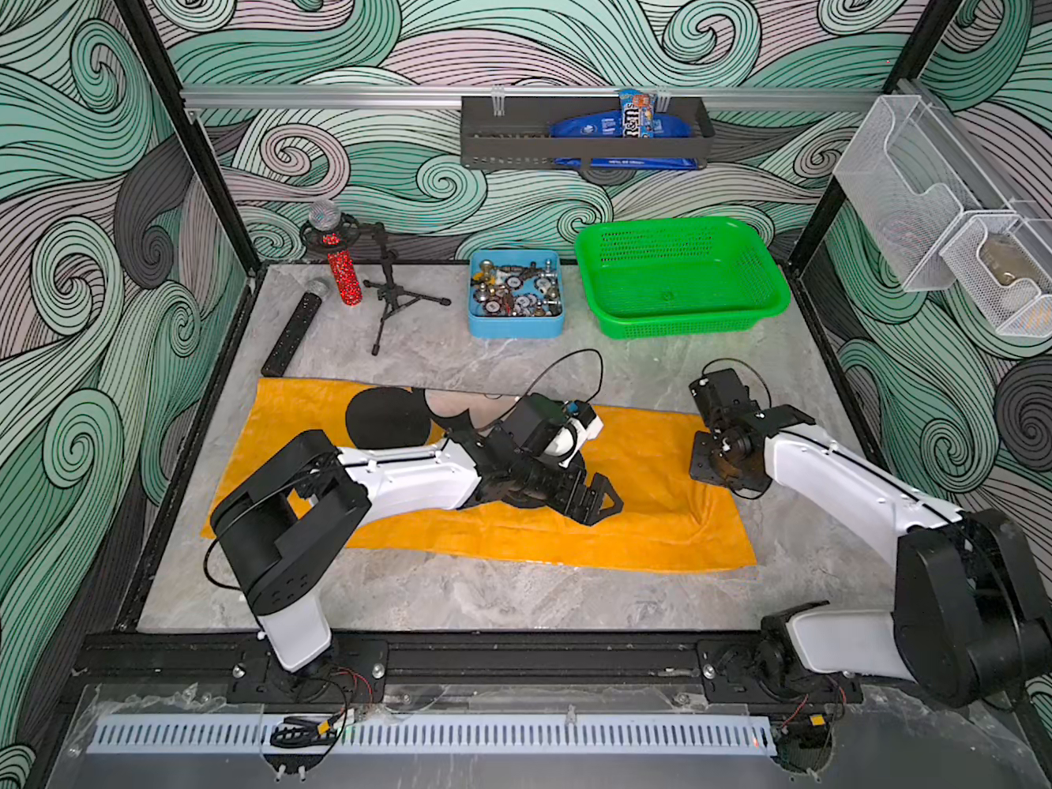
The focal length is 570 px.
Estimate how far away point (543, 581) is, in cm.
82.5
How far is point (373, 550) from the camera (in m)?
0.85
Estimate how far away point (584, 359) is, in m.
1.08
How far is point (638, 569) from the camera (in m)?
0.85
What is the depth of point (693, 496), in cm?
88.8
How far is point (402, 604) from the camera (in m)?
0.81
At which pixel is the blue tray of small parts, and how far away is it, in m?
(518, 294), 1.176 m
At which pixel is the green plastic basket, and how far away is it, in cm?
(713, 277), 120.5 cm
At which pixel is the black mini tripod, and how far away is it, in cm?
(392, 296), 109.3 cm
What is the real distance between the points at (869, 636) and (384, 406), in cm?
71.9
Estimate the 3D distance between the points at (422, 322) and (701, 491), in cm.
58.9
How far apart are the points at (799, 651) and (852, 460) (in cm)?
24.6
